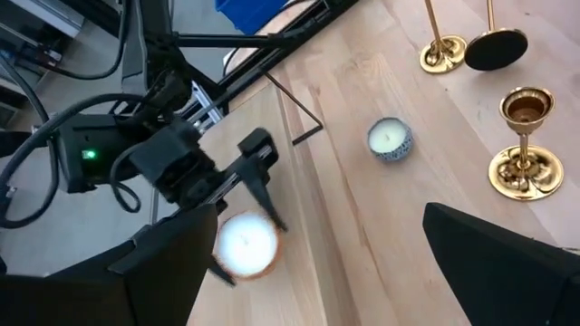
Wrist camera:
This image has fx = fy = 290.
Input: If the hand keeps moving straight where it points, how far until the fingertips are level with the gold candlestick at pixel x=526, y=168?
(a) 4.7 in (b) 8.1 in (c) 2.7 in
Output: (b) 8.1 in
Input: Determine if the gold candlestick at pixel x=526, y=168 is positioned left of the end effector.
(a) No (b) Yes
Output: (a) No
